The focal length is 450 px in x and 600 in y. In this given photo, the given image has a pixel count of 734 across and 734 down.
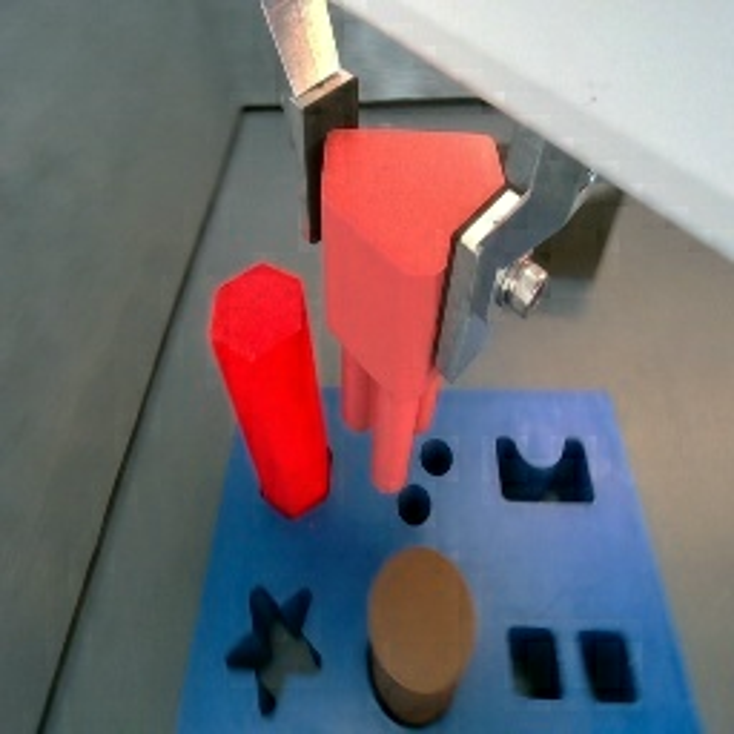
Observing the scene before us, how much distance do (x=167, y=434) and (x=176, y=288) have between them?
0.113 m

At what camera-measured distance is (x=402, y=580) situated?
0.177 meters

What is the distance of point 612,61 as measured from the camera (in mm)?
60

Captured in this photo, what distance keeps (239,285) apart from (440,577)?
4.78 inches

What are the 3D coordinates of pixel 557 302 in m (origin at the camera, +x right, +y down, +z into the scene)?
(0.170, -0.043, 0.381)

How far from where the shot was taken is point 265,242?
441 millimetres

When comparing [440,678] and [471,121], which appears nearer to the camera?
[440,678]

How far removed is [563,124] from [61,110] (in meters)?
0.430

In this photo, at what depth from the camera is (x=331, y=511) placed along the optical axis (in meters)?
0.249

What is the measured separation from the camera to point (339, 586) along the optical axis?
0.229 metres

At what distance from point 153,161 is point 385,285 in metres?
0.387

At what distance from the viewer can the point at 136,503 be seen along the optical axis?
313 millimetres

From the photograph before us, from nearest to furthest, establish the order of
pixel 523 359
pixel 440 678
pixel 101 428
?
1. pixel 440 678
2. pixel 101 428
3. pixel 523 359

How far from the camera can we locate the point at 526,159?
94 mm

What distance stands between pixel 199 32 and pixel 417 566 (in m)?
0.549

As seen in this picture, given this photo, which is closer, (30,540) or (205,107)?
(30,540)

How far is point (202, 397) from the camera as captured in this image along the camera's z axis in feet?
1.163

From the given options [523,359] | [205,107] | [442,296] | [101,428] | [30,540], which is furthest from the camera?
[205,107]

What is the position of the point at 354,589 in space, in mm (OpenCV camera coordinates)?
(-2, 83, 228)

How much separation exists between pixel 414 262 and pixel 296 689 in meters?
0.167

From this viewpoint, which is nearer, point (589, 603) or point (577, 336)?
point (589, 603)

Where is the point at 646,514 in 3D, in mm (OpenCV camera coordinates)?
(186, 70, 288)

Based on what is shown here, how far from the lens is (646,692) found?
19.8cm
